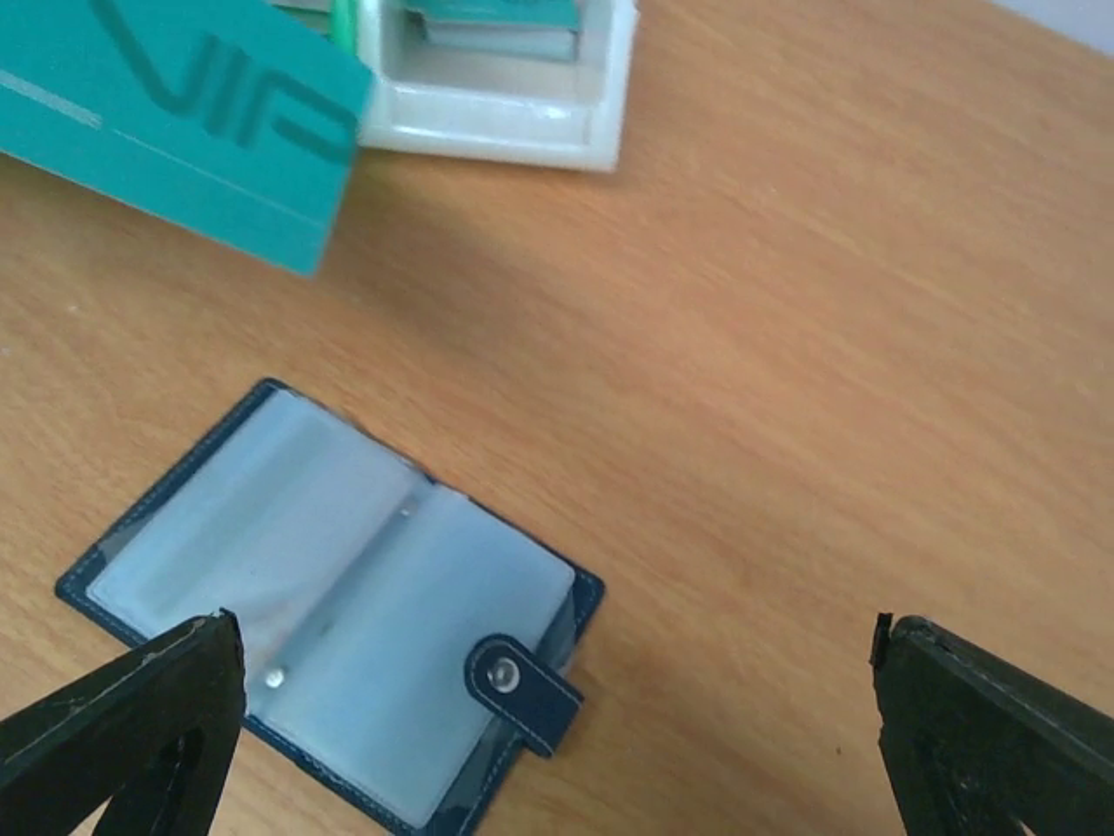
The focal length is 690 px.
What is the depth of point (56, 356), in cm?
27.0
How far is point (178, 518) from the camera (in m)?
0.234
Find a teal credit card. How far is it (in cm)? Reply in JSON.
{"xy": [211, 114], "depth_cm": 14.1}
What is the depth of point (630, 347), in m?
0.308
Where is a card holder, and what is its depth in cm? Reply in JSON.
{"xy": [411, 627], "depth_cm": 22.8}
